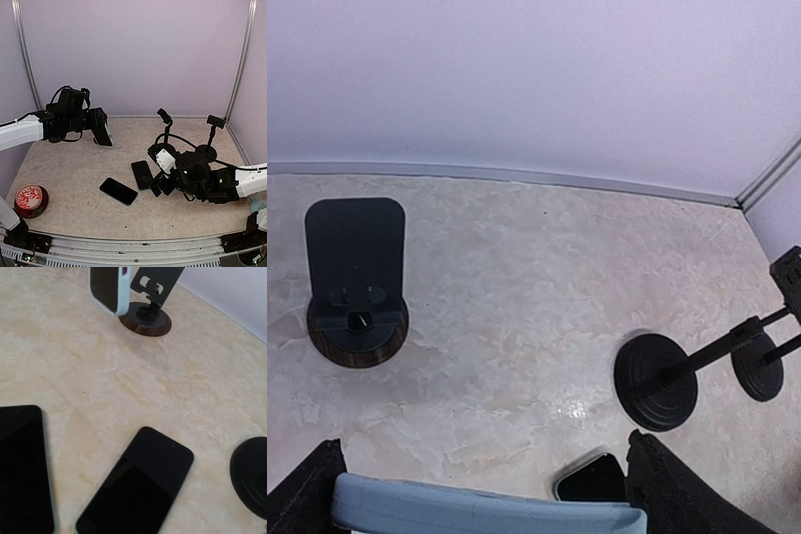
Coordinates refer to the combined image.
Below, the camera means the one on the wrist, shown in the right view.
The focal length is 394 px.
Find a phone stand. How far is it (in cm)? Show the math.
Location: (356, 278)
Edges: (310, 284), (402, 281)
Size in the image = √((402 - 310)² + (284 - 281)²) = 92 px
True size ≈ 6.8 cm
Depth = focal length · true size / size in the image = 394 · 6.8 / 92 = 29.1 cm
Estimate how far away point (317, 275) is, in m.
0.261
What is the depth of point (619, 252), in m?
0.488
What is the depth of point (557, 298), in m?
0.421
